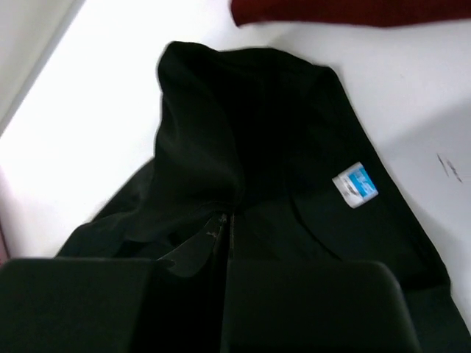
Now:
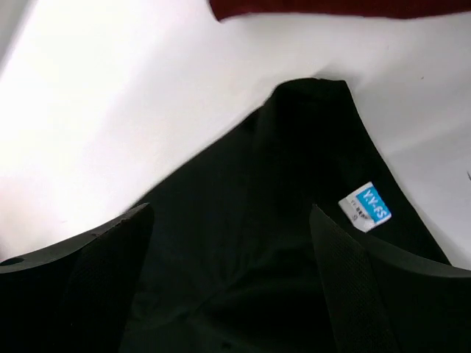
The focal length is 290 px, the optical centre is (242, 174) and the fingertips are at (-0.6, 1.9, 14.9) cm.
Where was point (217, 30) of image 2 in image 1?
[235, 34]
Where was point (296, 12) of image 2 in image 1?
[299, 20]
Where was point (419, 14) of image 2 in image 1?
[397, 24]
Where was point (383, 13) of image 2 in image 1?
[368, 22]
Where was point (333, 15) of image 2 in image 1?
[329, 23]
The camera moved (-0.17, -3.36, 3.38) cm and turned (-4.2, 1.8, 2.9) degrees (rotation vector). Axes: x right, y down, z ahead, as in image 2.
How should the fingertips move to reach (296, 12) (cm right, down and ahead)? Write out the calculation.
In image 1: (299, 20)
Lens distortion: small
Corrected for the turn = (299, 20) rotated by (4.2, -1.8, -2.9) degrees = (283, -10)
Disparity in y = -10 − 12 = -22 px
Pixels from centre = -10 − 174 = -184 px
Depth = (focal length × move down − pixels from centre × move ahead) ÷ disparity = (290 × (-3.36) − (-184) × 3.38) ÷ (-22) = (-974.4 − (-621.92)) ÷ (-22) = -352.48 ÷ (-22) = 16.0 cm
Right of the camera ≈ 3.1 cm
Down from the camera ≈ -9.1 cm
From the fingertips = (right, down, depth) − fingertips = (3.1, -9.1, 16.0) − (-0.6, 1.9, 14.9) = (3.7, -11.0, 1.1) cm
Is that point where the fingertips would close? no
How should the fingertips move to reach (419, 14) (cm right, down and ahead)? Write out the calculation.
In image 1: (397, 24)
Lens distortion: small
Corrected for the turn = (397, 24) rotated by (4.2, -1.8, -2.9) degrees = (383, -9)
Disparity in x = 383 − 419 = -36 px
Pixels from centre = 383 − 242 = 141 px
Depth = (focal length × move right − pixels from centre × move ahead) ÷ disparity = (290 × (-0.17) − 141 × 3.38) ÷ (-36) = (-49.3 − 476.58) ÷ (-36) = -525.88 ÷ (-36) = 14.6 cm
Right of the camera ≈ 9.1 cm
Down from the camera ≈ -8.2 cm
From the fingertips = (right, down, depth) − fingertips = (9.1, -8.2, 14.6) − (-0.6, 1.9, 14.9) = (9.7, -10.1, -0.3) cm
Is that point where the fingertips would close? no
